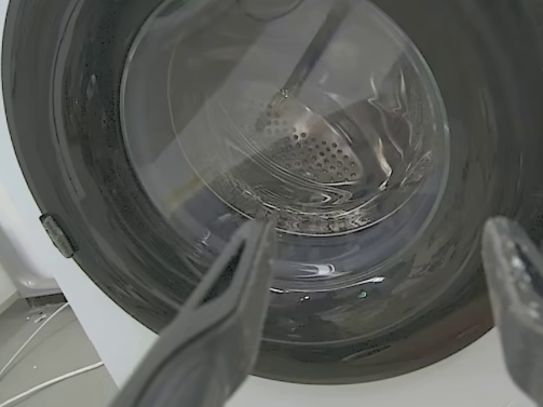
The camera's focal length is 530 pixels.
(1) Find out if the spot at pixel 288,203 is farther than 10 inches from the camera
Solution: Yep.
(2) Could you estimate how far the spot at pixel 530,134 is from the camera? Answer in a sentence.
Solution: The camera is separated from the spot at pixel 530,134 by 15.0 inches.
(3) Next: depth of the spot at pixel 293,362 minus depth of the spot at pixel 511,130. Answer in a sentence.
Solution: From the viewpoint, the spot at pixel 293,362 is farther than the spot at pixel 511,130 by approximately 6.7 inches.
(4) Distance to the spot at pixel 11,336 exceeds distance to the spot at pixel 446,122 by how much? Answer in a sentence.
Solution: Depth-wise, the spot at pixel 11,336 exceeds the spot at pixel 446,122 by 42.8 inches.
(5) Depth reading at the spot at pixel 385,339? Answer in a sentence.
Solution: The distance from the camera to the spot at pixel 385,339 is 20.3 inches.
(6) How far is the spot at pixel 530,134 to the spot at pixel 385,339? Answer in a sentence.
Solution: The real-world distance between the spot at pixel 530,134 and the spot at pixel 385,339 is approximately 9.7 inches.
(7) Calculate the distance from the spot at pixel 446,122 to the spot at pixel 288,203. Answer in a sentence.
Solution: The real-world distance between the spot at pixel 446,122 and the spot at pixel 288,203 is approximately 7.8 inches.
